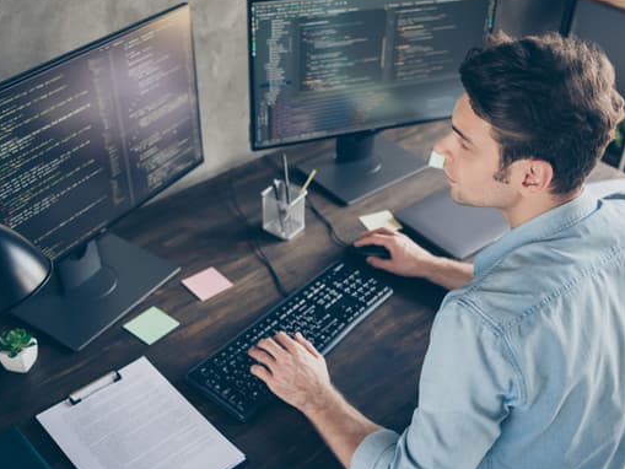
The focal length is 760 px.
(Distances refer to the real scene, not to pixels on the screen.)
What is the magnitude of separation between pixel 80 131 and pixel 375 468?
0.79m

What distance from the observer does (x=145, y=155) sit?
157cm

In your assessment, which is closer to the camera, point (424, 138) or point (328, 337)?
point (328, 337)

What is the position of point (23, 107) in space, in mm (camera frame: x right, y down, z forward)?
(-473, -209, 1272)

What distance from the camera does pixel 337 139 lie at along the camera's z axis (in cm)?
203

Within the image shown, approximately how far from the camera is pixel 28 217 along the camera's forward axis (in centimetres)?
138

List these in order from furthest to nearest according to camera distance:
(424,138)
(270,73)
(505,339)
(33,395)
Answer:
(424,138) > (270,73) > (33,395) > (505,339)

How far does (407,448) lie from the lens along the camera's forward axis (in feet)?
3.86

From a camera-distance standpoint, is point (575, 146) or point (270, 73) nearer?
point (575, 146)

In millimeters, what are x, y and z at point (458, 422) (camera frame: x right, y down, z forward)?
(211, 272, 1085)

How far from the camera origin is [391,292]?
5.39 feet

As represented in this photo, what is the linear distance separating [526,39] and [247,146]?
1057mm

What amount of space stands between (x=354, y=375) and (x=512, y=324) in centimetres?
48

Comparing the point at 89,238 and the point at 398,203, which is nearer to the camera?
the point at 89,238

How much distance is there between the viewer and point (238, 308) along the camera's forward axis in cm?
161

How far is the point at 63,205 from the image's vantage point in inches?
56.8

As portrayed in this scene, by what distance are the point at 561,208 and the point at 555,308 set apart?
0.21 metres

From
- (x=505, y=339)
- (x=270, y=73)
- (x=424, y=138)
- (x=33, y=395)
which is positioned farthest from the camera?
(x=424, y=138)

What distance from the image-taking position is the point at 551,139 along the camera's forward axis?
1173 millimetres

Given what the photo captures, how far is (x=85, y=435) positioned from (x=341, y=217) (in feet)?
2.71

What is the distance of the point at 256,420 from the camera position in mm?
1374

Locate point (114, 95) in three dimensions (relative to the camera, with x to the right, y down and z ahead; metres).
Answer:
(-0.37, -0.26, 1.42)

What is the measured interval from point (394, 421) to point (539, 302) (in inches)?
17.0
